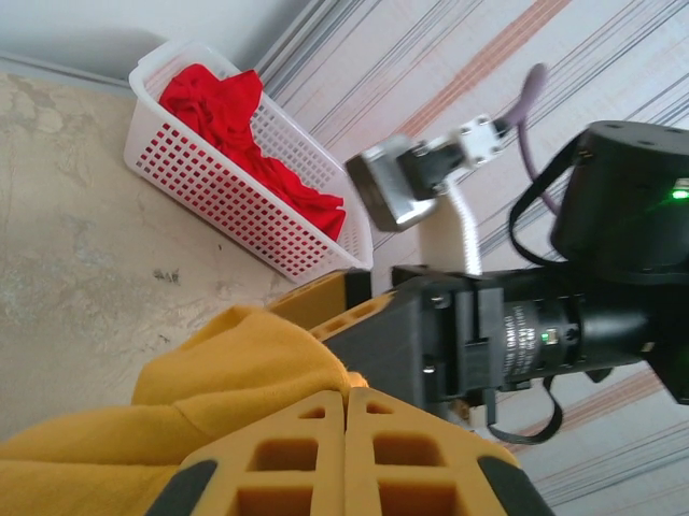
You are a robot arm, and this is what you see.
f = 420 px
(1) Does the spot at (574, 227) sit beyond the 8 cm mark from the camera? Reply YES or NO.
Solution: YES
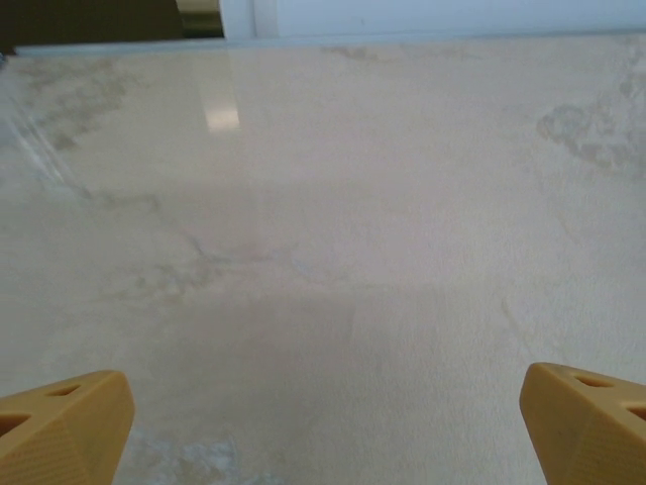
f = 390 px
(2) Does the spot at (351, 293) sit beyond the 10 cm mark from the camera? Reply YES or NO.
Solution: YES
